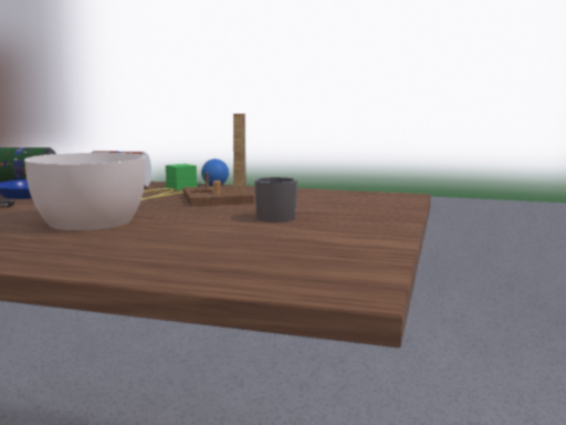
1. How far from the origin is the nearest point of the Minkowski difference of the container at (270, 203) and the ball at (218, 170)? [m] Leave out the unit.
0.286
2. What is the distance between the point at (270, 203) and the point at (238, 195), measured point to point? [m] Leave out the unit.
0.162
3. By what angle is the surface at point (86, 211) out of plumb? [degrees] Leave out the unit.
21
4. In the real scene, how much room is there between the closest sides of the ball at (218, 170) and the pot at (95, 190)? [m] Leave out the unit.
0.269
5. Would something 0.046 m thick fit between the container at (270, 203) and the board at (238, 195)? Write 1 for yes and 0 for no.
1
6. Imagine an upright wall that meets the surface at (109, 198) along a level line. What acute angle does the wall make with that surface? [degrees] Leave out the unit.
13
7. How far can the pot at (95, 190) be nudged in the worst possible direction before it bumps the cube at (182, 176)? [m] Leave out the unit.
0.225
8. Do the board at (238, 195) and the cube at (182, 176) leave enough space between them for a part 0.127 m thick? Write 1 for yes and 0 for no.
0
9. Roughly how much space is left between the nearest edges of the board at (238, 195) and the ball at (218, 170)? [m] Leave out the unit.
0.069
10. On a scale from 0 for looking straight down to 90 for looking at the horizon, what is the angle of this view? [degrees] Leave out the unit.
79
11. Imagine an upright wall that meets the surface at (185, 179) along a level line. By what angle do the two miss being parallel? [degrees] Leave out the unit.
0
